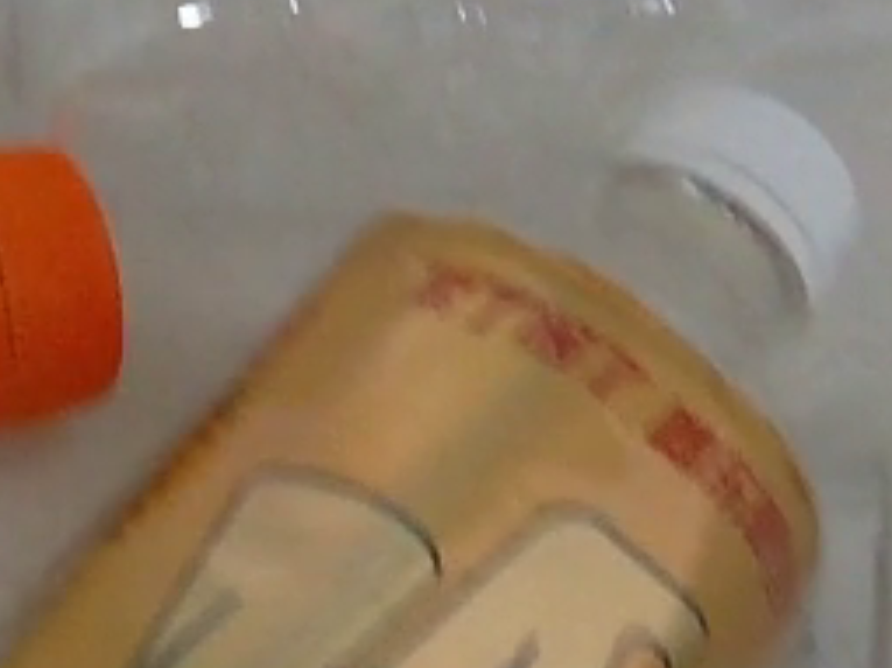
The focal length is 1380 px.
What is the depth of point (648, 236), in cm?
20.5
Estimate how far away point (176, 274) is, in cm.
17.7
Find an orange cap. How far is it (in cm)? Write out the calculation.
Location: (26, 225)
Edges: (8, 148), (59, 412)
Size in the image = √((59 − 8)² + (412 − 148)²) = 269 px
Physical size ≈ 2.8 cm
Distance = focal length × physical size ÷ size in the image = 1380 × 2.8 ÷ 269 = 14.4 cm
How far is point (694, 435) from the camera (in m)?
0.125
